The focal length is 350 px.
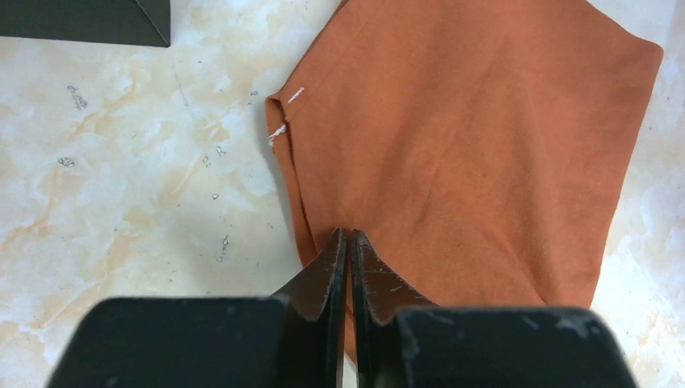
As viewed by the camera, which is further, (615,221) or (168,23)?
(615,221)

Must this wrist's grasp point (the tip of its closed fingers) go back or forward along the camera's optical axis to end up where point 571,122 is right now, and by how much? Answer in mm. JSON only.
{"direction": "forward", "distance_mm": 23}

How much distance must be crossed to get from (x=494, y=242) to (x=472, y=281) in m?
0.021

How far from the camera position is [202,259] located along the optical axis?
5.68 inches

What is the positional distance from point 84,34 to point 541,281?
8.70 inches

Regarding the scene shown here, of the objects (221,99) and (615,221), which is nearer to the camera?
(221,99)

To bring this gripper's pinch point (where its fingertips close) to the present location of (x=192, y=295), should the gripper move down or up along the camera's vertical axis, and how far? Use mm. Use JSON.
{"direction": "down", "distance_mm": 23}

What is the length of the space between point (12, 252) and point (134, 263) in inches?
1.70

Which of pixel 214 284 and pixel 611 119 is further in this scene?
pixel 611 119

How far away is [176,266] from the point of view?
142 millimetres

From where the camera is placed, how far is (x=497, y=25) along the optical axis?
0.528 ft

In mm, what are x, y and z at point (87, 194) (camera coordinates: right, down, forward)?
(-103, 0, 137)

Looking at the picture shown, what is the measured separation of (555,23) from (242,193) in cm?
17.0

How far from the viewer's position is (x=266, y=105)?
14.6cm

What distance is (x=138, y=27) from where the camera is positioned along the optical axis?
4.97 inches

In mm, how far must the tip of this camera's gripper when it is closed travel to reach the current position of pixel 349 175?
27

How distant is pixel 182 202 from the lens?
0.143 m

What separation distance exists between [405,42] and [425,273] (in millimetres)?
105

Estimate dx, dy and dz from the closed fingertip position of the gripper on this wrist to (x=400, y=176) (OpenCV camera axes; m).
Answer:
(0.023, -0.027, 0.006)

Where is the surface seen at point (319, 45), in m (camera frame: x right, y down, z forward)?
(-0.012, -0.064, 0.151)

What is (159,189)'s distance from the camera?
0.465 ft

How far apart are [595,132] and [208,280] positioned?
0.197 metres

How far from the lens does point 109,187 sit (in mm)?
138

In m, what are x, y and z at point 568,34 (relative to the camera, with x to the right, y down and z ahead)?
(0.110, -0.079, 0.172)

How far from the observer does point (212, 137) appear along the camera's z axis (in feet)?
0.478
